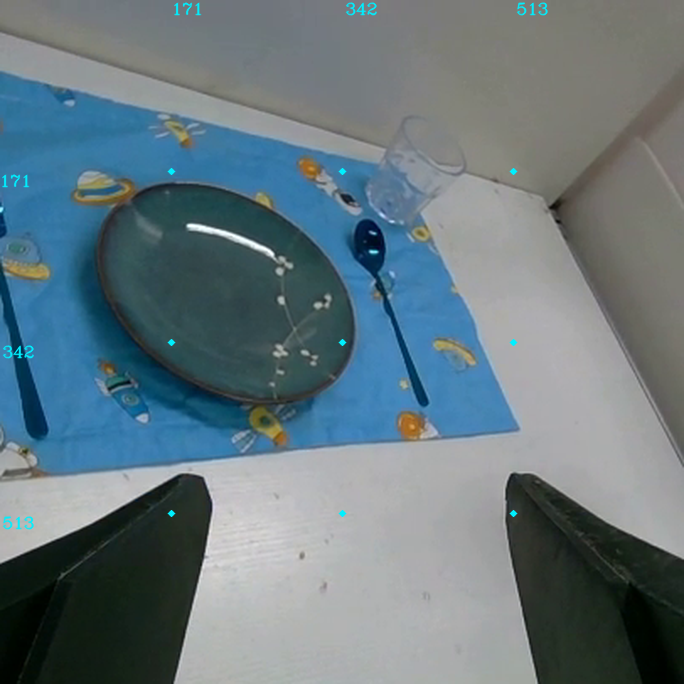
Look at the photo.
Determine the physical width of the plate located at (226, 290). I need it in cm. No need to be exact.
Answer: 21
